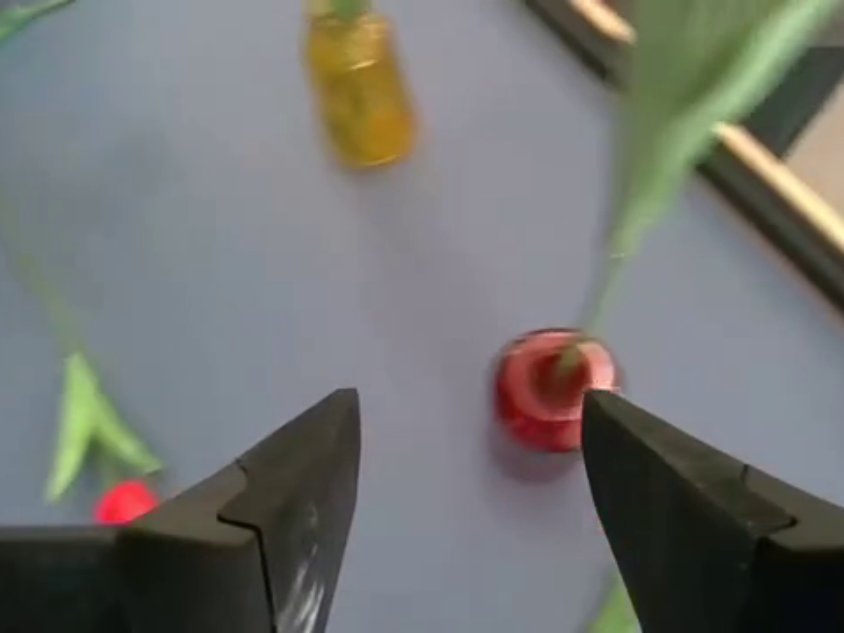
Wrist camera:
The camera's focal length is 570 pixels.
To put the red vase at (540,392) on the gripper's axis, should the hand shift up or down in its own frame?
down
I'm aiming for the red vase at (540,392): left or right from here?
right
